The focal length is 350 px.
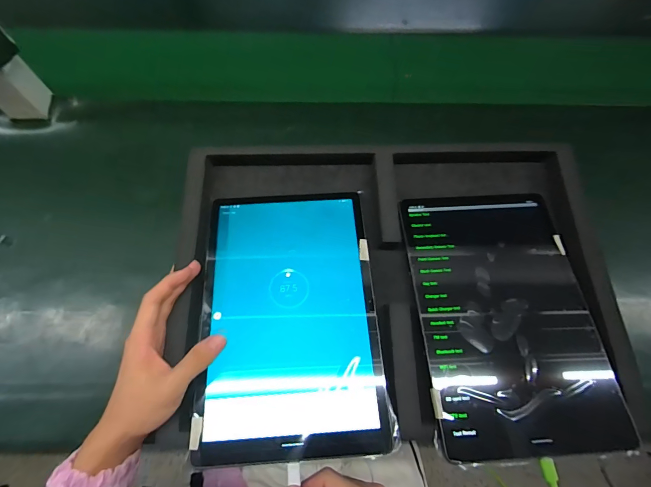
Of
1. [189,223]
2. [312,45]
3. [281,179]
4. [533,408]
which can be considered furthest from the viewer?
[312,45]

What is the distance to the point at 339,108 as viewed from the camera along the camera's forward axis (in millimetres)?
438

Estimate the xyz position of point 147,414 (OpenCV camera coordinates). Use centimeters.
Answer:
(-13.7, 13.2, 26.8)

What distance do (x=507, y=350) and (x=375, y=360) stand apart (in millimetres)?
122

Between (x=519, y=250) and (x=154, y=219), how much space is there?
0.405 meters

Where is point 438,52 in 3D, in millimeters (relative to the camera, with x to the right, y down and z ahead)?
(166, -281, 507)

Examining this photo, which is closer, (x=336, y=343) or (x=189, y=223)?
(x=336, y=343)

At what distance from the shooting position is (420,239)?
0.373 m

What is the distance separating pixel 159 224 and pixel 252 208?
11.3 cm

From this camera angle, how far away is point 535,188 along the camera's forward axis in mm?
401

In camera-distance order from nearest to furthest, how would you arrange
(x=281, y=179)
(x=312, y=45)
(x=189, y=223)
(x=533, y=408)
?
1. (x=533, y=408)
2. (x=189, y=223)
3. (x=281, y=179)
4. (x=312, y=45)

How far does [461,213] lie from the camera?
1.271 feet

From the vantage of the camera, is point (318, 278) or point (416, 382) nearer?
point (416, 382)

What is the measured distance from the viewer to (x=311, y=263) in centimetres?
35.4

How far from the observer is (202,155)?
1.255 ft

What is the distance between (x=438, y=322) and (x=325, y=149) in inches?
8.74

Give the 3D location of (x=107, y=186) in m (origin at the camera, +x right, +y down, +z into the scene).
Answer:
(-0.256, -0.067, 0.404)

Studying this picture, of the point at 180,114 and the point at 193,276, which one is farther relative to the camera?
the point at 180,114

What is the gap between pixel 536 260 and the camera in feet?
1.189

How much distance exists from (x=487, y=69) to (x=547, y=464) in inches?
18.79

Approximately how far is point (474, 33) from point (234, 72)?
0.361 meters

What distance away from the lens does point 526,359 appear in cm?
32.0

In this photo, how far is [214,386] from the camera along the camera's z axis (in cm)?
30.4
